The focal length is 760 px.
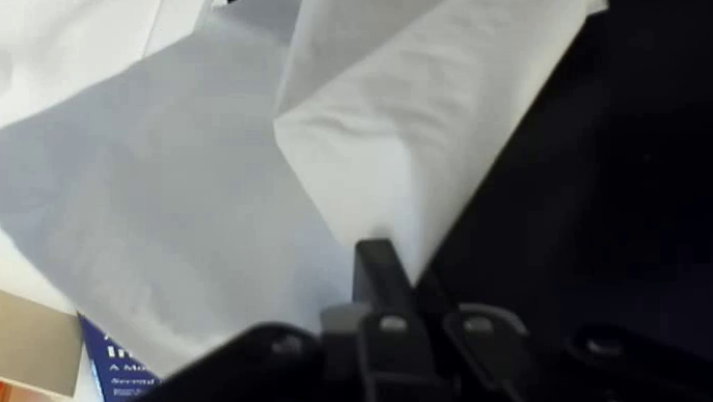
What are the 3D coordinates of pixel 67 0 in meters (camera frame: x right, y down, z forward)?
(-0.121, -0.084, 0.306)

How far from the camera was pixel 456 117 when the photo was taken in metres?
0.170

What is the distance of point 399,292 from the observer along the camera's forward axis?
0.472 feet

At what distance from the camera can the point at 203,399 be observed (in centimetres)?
10.4

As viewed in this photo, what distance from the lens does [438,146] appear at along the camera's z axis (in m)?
0.168

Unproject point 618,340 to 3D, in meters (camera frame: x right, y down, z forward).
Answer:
(0.041, 0.022, 0.127)

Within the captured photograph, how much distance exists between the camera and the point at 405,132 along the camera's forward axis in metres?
0.168

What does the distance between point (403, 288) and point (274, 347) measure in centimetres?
3.6

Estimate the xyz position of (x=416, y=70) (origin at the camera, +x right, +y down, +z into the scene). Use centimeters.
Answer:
(1.3, -2.9, 17.3)

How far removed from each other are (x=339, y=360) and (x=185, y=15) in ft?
0.767

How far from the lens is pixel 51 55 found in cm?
33.4

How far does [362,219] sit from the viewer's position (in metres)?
0.168

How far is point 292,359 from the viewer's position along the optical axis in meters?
0.115

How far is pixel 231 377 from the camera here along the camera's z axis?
0.360 ft
